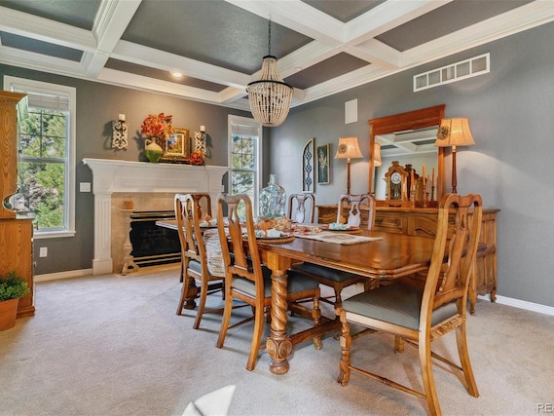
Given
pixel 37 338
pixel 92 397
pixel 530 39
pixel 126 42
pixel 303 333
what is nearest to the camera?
pixel 92 397

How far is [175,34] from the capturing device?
3.49 m

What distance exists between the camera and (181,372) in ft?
6.31

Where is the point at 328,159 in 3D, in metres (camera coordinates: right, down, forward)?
(0.80, -0.75, 4.98)

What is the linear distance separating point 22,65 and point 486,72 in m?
5.25

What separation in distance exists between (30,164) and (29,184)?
257mm

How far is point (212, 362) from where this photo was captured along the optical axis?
2035 millimetres

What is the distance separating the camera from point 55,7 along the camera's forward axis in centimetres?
305

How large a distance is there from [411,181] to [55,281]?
450cm

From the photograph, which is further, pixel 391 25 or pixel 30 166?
pixel 30 166

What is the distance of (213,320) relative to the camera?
275 cm

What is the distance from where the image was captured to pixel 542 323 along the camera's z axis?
2.57 m

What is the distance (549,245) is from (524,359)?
134cm

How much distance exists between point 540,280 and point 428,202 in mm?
1223

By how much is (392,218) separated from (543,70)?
6.15 ft

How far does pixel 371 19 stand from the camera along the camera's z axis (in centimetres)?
297

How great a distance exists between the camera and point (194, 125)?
5329mm

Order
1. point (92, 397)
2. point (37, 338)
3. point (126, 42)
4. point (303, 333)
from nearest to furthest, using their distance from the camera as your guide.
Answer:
point (92, 397) < point (303, 333) < point (37, 338) < point (126, 42)

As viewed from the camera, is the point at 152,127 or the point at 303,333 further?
the point at 152,127

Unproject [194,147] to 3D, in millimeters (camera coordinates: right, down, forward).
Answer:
(-1343, -983, 5321)

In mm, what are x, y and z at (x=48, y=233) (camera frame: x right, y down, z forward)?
(-2883, 320, 4187)

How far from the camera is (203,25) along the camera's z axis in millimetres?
3310

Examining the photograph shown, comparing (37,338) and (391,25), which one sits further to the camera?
(391,25)
